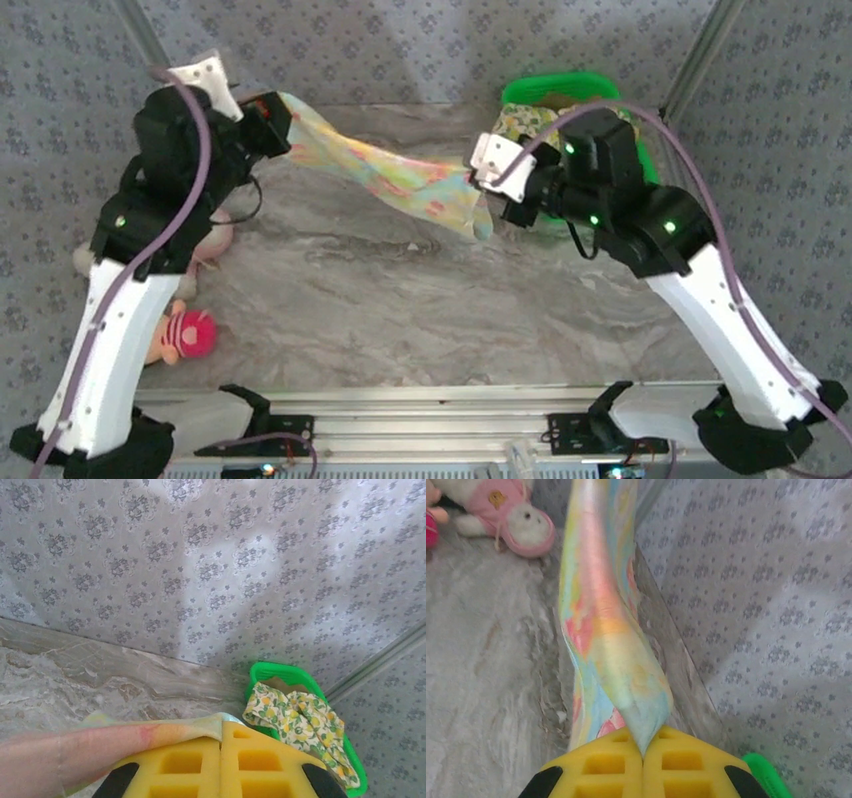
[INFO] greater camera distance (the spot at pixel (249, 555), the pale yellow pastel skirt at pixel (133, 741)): spot at pixel (249, 555)
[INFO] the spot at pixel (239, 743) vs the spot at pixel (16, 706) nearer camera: spot at pixel (239, 743)
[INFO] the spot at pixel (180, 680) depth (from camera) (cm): 71.1
